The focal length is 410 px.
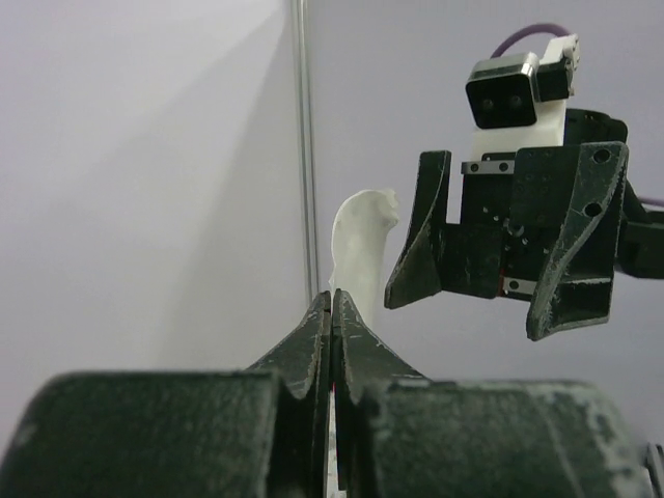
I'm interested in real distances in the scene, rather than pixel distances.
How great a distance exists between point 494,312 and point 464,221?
0.618 metres

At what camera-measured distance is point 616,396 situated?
2.500 ft

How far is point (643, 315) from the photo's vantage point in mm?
719

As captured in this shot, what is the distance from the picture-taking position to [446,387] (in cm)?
3.4

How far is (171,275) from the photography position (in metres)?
0.686

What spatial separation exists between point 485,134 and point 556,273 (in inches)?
4.99

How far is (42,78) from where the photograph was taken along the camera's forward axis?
492 mm

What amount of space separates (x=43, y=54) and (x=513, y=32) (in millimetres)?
739

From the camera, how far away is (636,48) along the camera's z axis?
2.135 feet

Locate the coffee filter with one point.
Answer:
(361,242)

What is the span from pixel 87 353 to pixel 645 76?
0.958 metres

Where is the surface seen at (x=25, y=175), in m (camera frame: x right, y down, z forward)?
(-0.381, -0.090, 0.489)

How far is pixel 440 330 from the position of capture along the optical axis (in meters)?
0.913

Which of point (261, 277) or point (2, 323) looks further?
point (261, 277)

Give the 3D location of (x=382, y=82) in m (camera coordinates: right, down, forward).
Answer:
(0.095, -0.361, 0.871)

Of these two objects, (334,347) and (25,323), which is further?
(25,323)

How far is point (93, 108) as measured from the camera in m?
0.549

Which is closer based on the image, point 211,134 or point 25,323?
point 25,323
